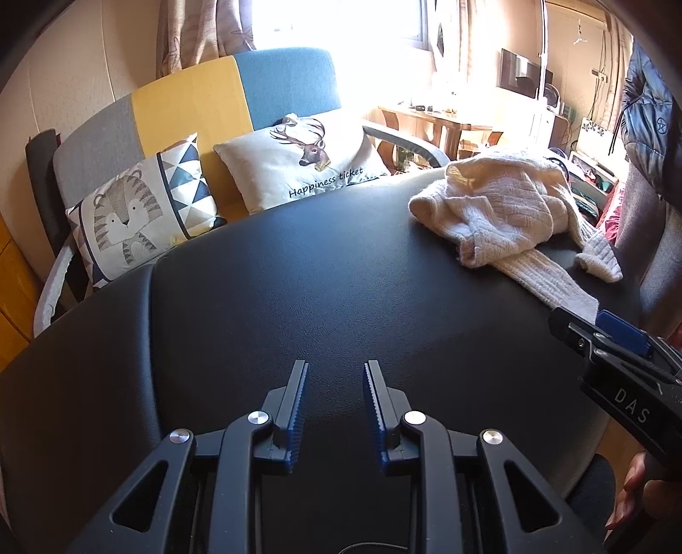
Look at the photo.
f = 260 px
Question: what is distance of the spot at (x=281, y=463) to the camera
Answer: 6.5cm

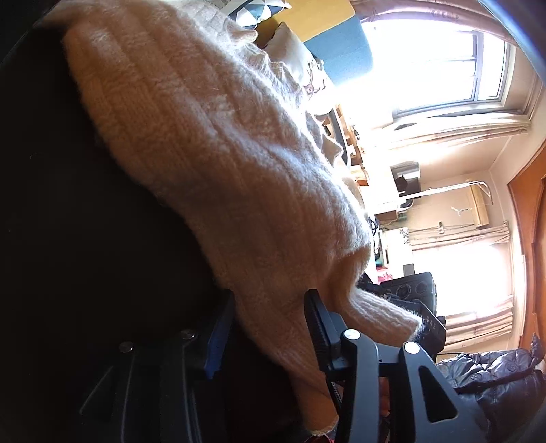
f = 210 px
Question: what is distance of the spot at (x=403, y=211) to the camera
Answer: 250.9cm

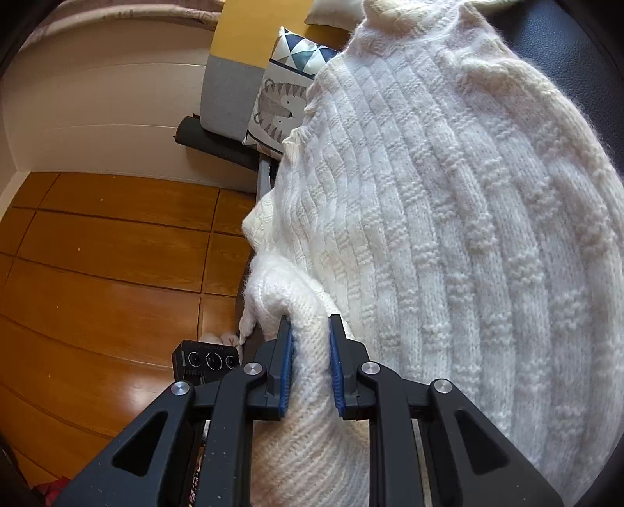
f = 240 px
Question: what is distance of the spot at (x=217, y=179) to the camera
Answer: 148.4cm

